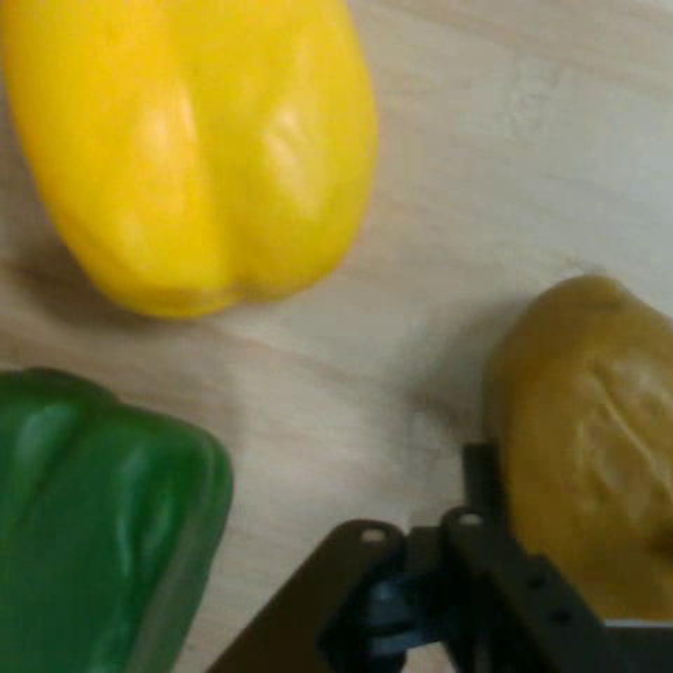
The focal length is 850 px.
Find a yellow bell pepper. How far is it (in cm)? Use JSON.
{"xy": [198, 133], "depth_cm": 15.6}
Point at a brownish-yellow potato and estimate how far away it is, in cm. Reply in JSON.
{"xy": [596, 419], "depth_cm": 15.6}
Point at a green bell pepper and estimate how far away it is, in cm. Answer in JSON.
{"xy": [117, 490], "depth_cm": 16.6}
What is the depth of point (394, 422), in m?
0.222
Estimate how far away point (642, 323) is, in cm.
16.7
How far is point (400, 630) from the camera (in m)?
0.131
